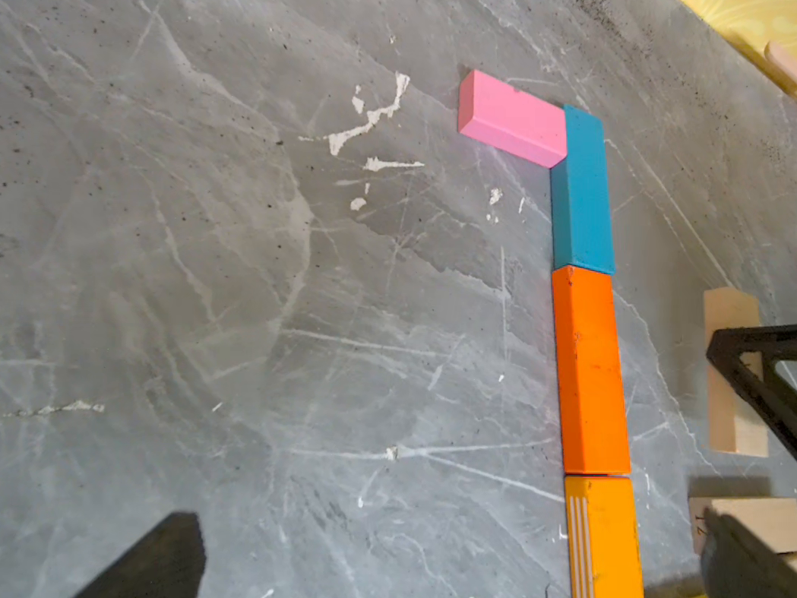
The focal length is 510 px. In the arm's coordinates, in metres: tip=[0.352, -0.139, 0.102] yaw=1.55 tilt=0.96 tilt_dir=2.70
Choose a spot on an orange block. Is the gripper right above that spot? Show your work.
Orange block: pixel (591, 384)
Going straight down, the gripper lands at: (298, 511)
Offset right in the picture ≈ 0.127 m
Offset up in the picture ≈ 0.046 m
Picture right, in the arm's axes = (cos(yaw), sin(yaw)) = (cos(1.55), sin(1.55)) = (0.021, 1.000)
Picture up, in the arm's axes = (-sin(yaw), cos(yaw)) = (-1.000, 0.021)
Move = offset right × picture right + offset up × picture up = 0.127 × (0.021, 1.000) + 0.046 × (-1.000, 0.021) = (-0.043, 0.128) m
New position = tip + move = (0.352, -0.139) + (-0.043, 0.128) = (0.309, -0.011) m
Length of the move = √((-0.043)² + 0.128²) = 0.135 m
Lined up (within 0.02 m)? 0.135 ≥ 0.02, so no
